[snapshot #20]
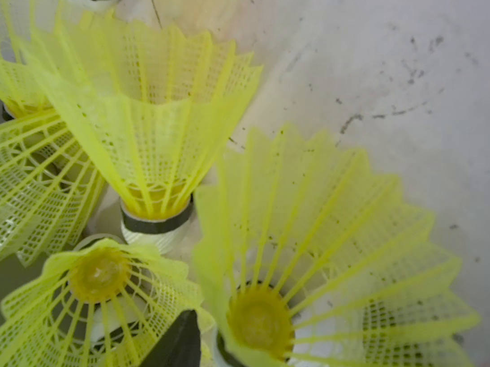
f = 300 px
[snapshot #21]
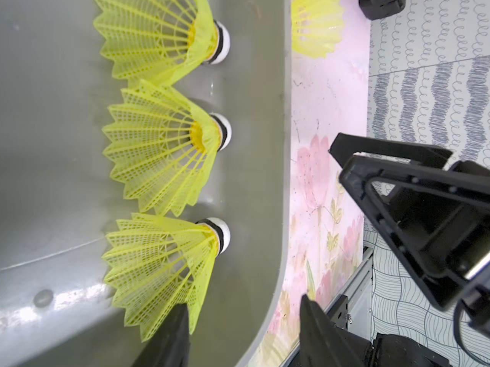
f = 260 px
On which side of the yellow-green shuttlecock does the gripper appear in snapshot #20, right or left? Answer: right
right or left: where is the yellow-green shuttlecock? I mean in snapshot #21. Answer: left
